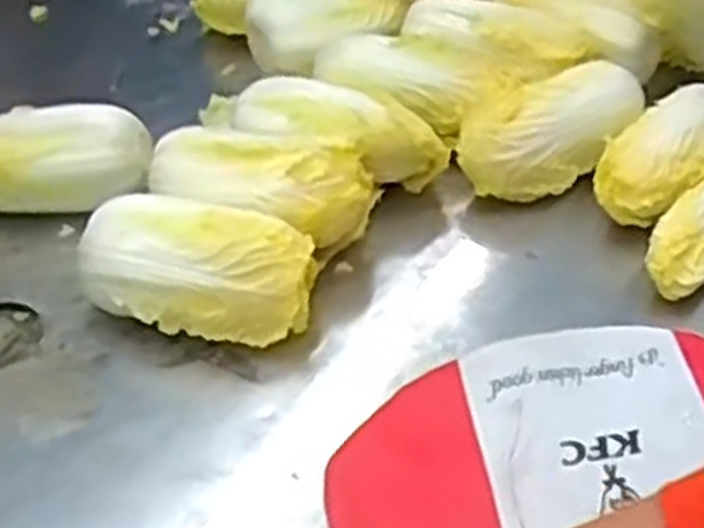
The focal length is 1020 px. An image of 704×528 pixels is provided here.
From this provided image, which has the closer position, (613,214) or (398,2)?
(613,214)

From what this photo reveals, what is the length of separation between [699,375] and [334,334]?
226 mm

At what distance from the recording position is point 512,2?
0.788m

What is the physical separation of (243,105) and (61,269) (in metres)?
0.164

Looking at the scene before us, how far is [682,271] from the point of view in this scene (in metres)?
0.623

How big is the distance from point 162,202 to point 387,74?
0.189 metres

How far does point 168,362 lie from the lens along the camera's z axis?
2.086ft

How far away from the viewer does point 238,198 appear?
2.147ft

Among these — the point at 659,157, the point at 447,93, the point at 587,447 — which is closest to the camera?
the point at 587,447

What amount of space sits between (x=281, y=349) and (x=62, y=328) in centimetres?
14.1

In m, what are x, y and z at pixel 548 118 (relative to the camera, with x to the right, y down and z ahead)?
(0.134, -0.100, 0.693)

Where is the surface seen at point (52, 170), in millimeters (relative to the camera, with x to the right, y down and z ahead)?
(-194, -61, 701)

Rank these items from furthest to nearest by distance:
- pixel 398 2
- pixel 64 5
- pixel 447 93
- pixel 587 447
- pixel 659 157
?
pixel 64 5 > pixel 398 2 > pixel 447 93 > pixel 659 157 > pixel 587 447

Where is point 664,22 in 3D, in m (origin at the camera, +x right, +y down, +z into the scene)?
(0.232, -0.180, 0.745)

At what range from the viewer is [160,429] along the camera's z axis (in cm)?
60.0

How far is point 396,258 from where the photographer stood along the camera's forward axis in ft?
2.315

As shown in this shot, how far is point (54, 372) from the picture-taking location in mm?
639

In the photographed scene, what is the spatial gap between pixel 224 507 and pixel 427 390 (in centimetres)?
13.4

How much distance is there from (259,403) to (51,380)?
0.419ft

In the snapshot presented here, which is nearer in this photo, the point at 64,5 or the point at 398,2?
the point at 398,2

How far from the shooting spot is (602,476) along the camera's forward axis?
0.557 metres

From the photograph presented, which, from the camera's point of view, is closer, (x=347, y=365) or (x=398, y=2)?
(x=347, y=365)

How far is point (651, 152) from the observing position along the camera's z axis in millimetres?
667
